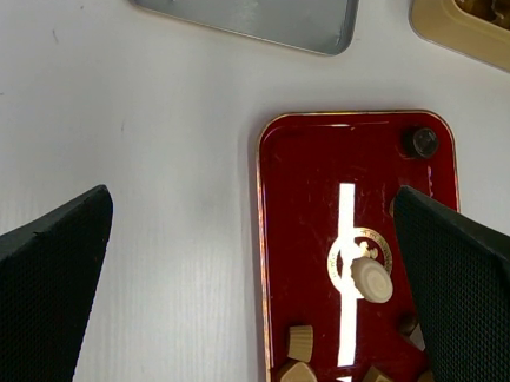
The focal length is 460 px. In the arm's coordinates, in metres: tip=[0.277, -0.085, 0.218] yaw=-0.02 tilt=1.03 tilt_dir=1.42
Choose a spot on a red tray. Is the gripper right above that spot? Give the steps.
Red tray: pixel (312, 153)
Going straight down, the gripper lands at: (195, 205)
Offset right in the image ~ 0.091 m
Offset up in the image ~ 0.041 m
Image right, in the arm's axes = (cos(yaw), sin(yaw)) = (cos(-0.02), sin(-0.02)) = (1.000, -0.020)
Image up, in the arm's axes = (-sin(yaw), cos(yaw)) = (0.020, 1.000)
Move = offset right * image right + offset up * image up = 0.091 * (1.000, -0.020) + 0.041 * (0.020, 1.000) = (0.092, 0.039) m
Target = tip + move = (0.277, -0.085) + (0.092, 0.039) = (0.369, -0.046) m
Distance to move = sqrt(0.092**2 + 0.039**2) = 0.100 m
Lined up (within 0.02 m)? 0.100 >= 0.02, so no
